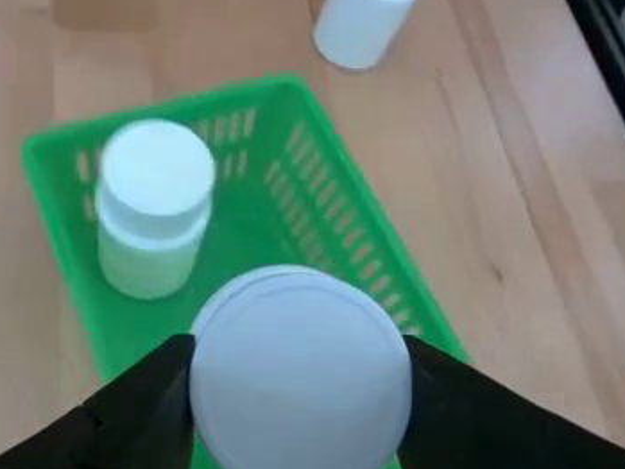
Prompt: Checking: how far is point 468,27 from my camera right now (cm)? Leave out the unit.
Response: 38.1

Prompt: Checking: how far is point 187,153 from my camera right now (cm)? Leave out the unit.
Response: 18.6

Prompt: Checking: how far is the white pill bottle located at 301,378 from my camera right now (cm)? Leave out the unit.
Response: 9.7

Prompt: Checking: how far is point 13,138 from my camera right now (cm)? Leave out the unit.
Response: 24.9

